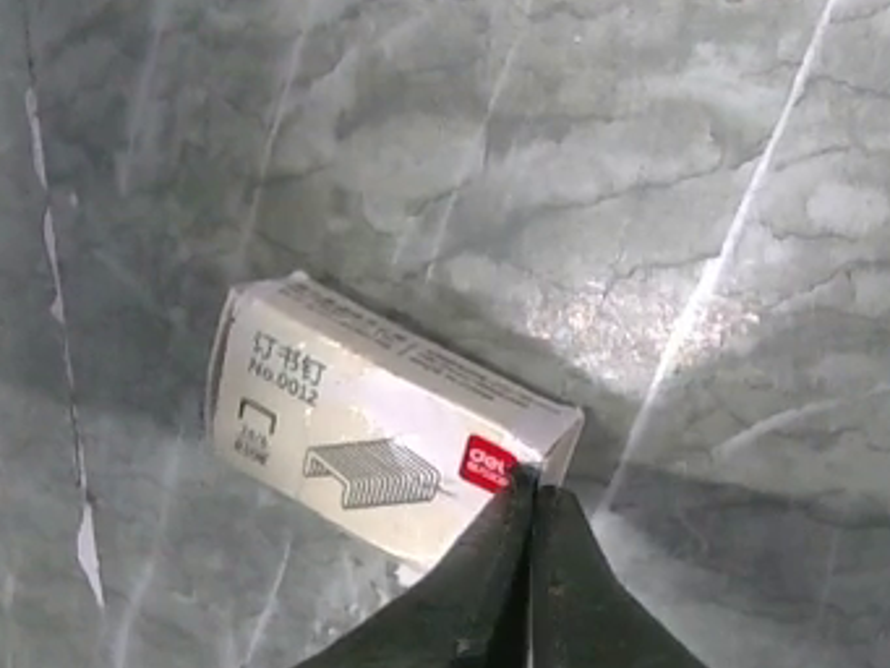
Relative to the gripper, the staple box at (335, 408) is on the left.
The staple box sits six inches from the camera.
